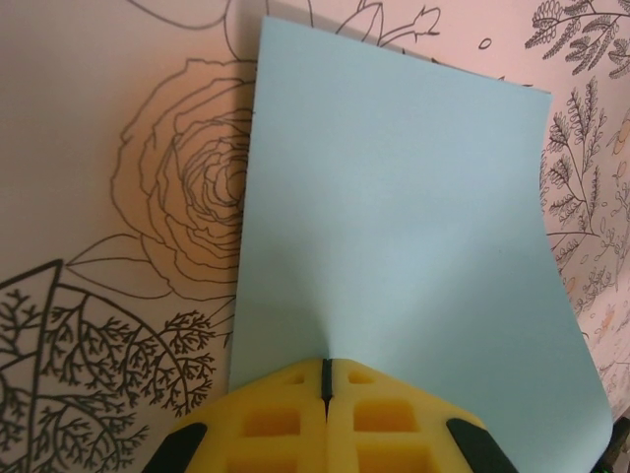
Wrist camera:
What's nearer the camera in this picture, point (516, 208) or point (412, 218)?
point (412, 218)
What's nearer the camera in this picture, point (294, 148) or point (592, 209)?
point (294, 148)
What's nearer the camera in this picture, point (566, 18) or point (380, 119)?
point (380, 119)
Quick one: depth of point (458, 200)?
10.1cm
